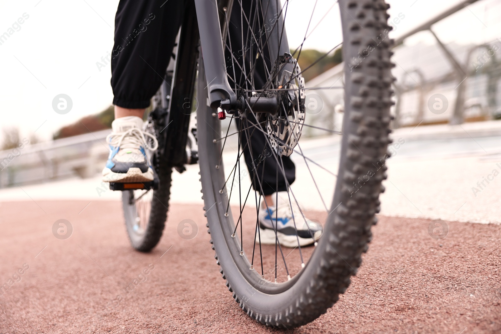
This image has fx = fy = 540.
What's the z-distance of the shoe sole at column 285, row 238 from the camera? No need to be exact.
I'd estimate 49 inches.
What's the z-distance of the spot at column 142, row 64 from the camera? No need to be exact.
I'd estimate 44 inches.
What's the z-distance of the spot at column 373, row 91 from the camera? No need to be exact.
I'd estimate 27 inches.
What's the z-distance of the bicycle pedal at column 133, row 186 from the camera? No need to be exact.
I'd estimate 45 inches.
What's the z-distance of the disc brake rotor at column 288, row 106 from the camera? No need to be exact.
I'd estimate 36 inches.
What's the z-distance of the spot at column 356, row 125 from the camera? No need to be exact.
I'd estimate 27 inches.
